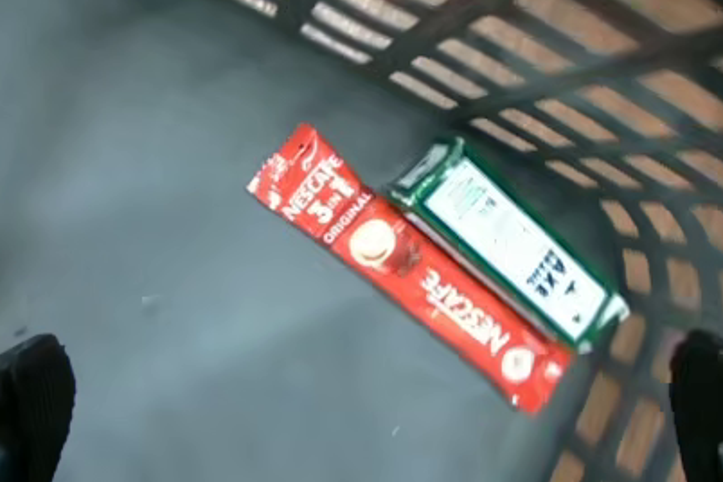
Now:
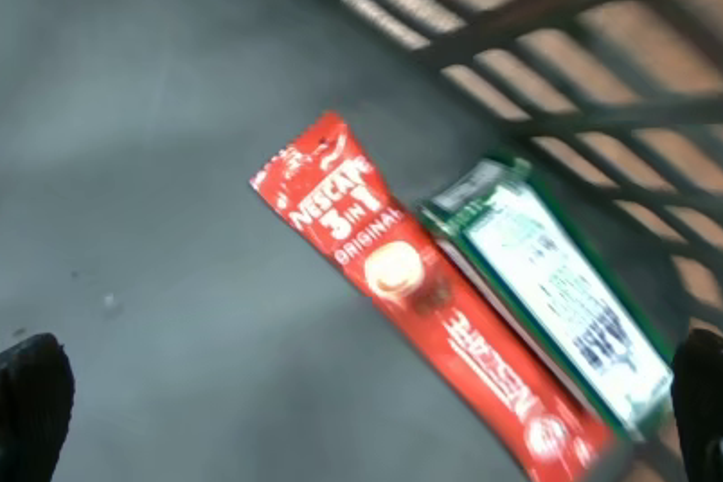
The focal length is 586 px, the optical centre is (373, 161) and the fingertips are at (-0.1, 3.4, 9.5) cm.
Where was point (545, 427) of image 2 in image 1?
[516, 355]
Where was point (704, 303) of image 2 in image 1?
[624, 233]
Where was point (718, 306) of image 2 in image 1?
[634, 234]
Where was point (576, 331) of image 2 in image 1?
[527, 272]
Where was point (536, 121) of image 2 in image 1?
[465, 107]
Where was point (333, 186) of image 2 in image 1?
[314, 181]
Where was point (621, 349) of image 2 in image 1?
[565, 281]
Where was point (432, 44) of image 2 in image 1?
[373, 59]
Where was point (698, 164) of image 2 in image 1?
[583, 121]
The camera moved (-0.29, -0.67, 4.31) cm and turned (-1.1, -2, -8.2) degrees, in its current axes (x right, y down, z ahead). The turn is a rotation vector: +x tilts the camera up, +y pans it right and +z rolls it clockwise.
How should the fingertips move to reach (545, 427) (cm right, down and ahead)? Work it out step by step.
Match in image 1: (516, 355)
Lens distortion: small
Without the rotation = (516, 355) rotated by (1.1, 2, 8.2) degrees = (508, 364)
Parallax in y = 364 − 427 = -63 px
Pixels from centre = 364 − 161 = 203 px
Depth = (focal length × move down − pixels from centre × move ahead) ÷ parallax = (586 × (-0.67) − 203 × 4.31) ÷ (-63) = (-392.62 − 874.93) ÷ (-63) = -1267.55 ÷ (-63) = 20.1 cm
Right of the camera = (x − centre x) × depth ÷ focal length = (545 − 373) × 20.1 ÷ 586 = 5.9 cm
Down from the camera = (y − centre y) × depth ÷ focal length = (427 − 161) × 20.1 ÷ 586 = 9.1 cm
From the fingertips = (right, down, depth) − fingertips = (5.9, 9.1, 20.1) − (-0.1, 3.4, 9.5) = (6.0, 5.7, 10.6) cm
Between the fingers? no
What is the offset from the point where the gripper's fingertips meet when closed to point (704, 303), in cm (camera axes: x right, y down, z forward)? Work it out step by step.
Match in image 1: (624, 233)
Lens distortion: small
Without the rotation = (624, 233) rotated by (1.1, 2, 8.2) degrees = (635, 260)
Parallax in x = 635 − 704 = -69 px
Pixels from centre = 635 − 373 = 262 px
Depth = (focal length × move right − pixels from centre × move ahead) ÷ parallax = (586 × (-0.29) − 262 × 4.31) ÷ (-69) = (-169.94 − 1129.22) ÷ (-69) = -1299.16 ÷ (-69) = 18.8 cm
Right of the camera = (x − centre x) × depth ÷ focal length = (704 − 373) × 18.8 ÷ 586 = 10.6 cm
Down from the camera = (y − centre y) × depth ÷ focal length = (303 − 161) × 18.8 ÷ 586 = 4.6 cm
From the fingertips = (right, down, depth) − fingertips = (10.6, 4.6, 18.8) − (-0.1, 3.4, 9.5) = (10.7, 1.2, 9.3) cm
Between the fingers? no
